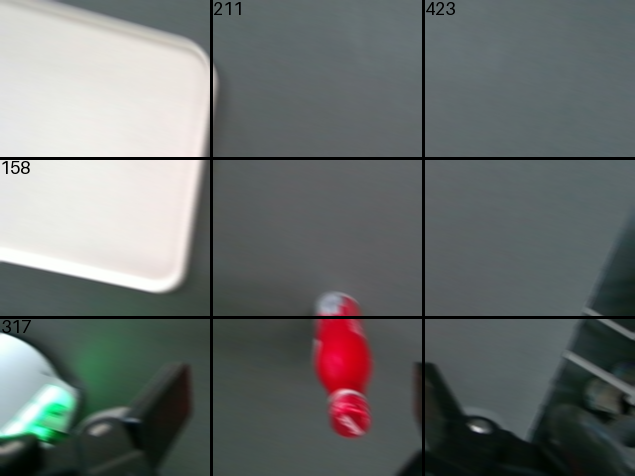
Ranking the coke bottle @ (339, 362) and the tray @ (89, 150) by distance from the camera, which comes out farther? The tray
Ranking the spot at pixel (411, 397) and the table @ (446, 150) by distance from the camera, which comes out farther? The spot at pixel (411, 397)
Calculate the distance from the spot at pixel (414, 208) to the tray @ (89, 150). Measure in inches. Approx. 14.1 inches
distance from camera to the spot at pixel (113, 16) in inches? Approx. 14.7 inches
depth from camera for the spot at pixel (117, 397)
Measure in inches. Approx. 18.6 inches
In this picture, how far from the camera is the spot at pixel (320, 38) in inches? Approx. 15.3 inches
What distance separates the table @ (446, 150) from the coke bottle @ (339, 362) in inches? Approx. 10.1 inches
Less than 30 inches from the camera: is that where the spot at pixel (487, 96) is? Yes
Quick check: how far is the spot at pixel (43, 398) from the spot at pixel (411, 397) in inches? Approx. 17.5 inches
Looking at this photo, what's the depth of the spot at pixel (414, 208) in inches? Approx. 17.2 inches
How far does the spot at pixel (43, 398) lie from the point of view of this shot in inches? Approx. 17.2 inches
